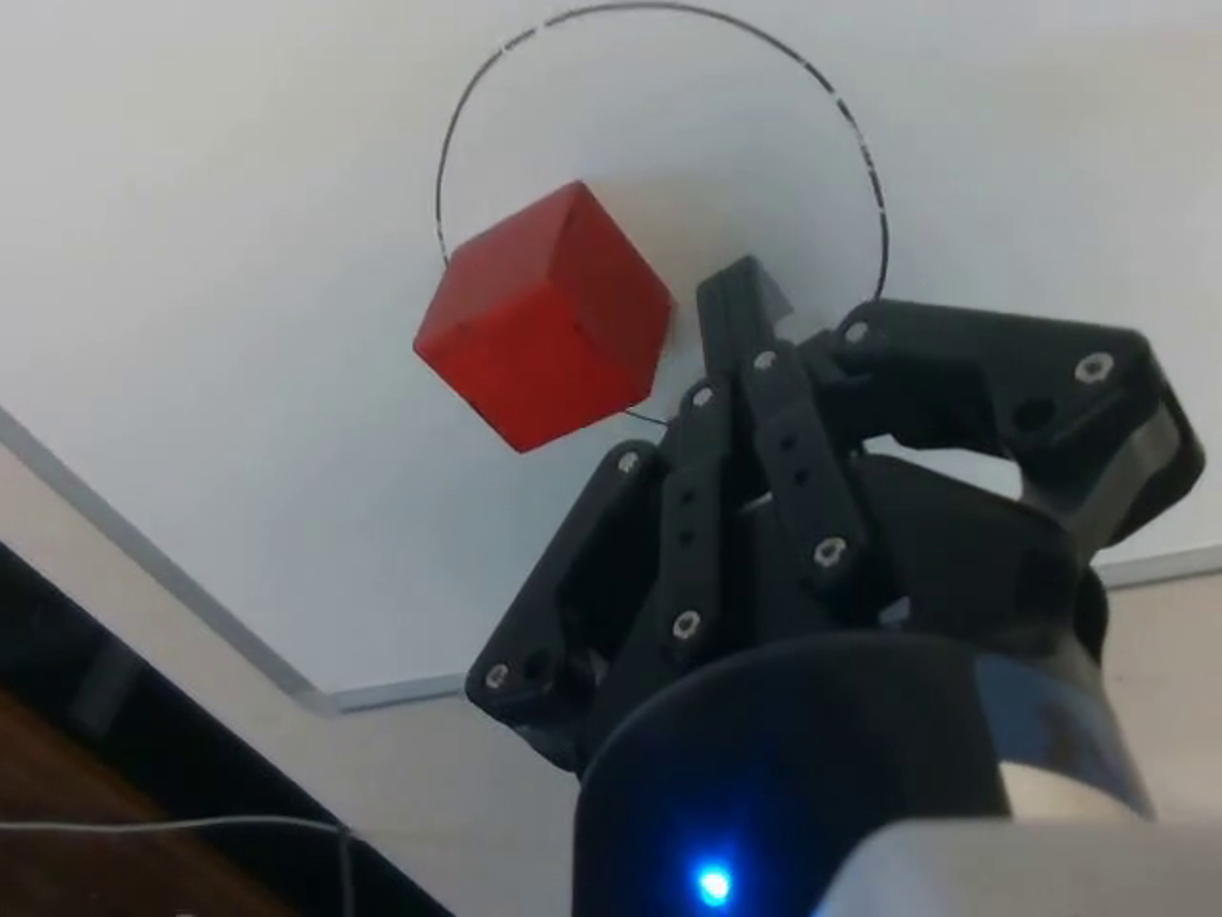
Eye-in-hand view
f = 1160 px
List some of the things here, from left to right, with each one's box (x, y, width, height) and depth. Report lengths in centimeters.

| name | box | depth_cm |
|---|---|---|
| whiteboard | [0, 0, 1222, 707] | 37.6 |
| red cube | [414, 181, 258, 270] | 30.6 |

